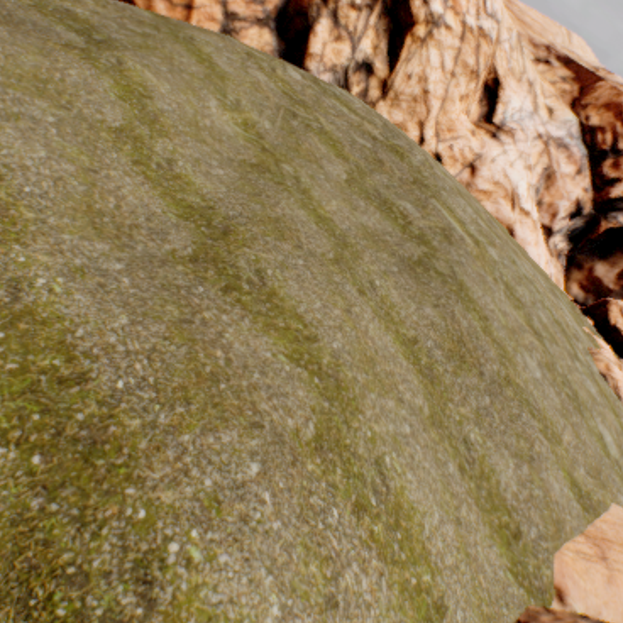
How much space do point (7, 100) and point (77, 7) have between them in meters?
6.74

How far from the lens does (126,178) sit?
27.2ft

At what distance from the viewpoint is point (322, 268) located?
934 centimetres

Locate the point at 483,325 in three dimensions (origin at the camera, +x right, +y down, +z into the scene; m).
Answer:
(3.83, 0.29, 11.74)

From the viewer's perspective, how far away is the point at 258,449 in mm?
5339

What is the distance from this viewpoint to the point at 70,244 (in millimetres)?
6569

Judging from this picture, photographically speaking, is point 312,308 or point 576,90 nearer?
point 312,308

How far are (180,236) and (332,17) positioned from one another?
1571 cm

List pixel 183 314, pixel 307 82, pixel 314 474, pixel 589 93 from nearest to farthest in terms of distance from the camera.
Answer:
1. pixel 314 474
2. pixel 183 314
3. pixel 307 82
4. pixel 589 93

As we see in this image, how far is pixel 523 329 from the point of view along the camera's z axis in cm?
1352

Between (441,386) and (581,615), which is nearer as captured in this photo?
(581,615)

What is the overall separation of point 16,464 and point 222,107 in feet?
33.0

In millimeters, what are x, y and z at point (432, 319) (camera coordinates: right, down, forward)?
(2431, 118, 10628)

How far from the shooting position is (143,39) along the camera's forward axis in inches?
510

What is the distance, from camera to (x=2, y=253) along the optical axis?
5.88m

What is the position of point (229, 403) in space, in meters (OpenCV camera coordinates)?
(-0.76, 0.86, 5.60)

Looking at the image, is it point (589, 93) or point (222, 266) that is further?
point (589, 93)

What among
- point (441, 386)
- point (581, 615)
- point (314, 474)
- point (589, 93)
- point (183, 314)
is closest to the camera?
point (314, 474)

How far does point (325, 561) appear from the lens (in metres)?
5.05

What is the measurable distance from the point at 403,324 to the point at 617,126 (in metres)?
30.8

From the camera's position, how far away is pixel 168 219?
8.16 metres

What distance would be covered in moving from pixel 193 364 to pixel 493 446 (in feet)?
18.8

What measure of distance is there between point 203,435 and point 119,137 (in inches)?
232
